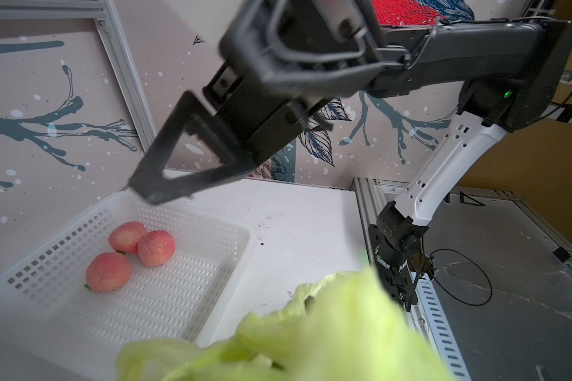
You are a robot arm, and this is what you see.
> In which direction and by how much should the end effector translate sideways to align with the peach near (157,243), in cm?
28.5 left
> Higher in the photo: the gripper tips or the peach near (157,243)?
the peach near (157,243)
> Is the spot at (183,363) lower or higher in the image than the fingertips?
lower
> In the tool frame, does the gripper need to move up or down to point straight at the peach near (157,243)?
down
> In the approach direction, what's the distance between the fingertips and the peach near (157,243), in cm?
27.4
